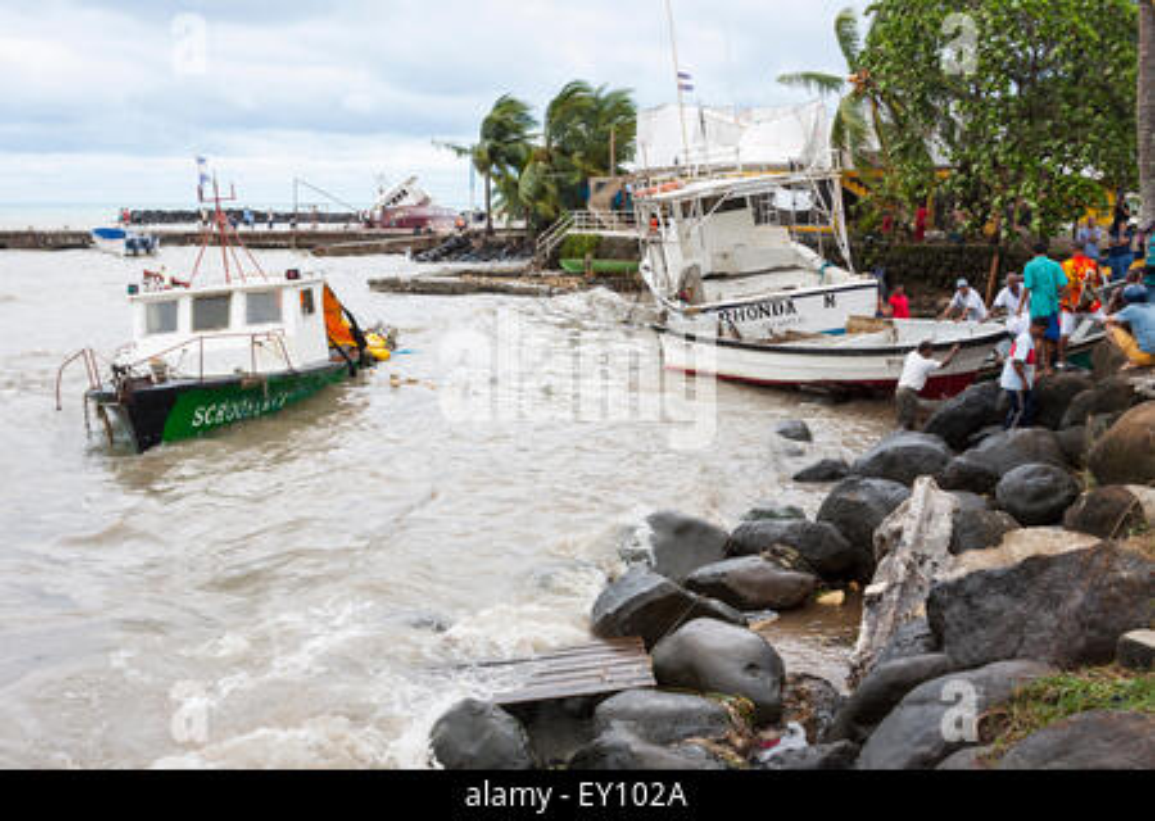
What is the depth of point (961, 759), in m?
4.43
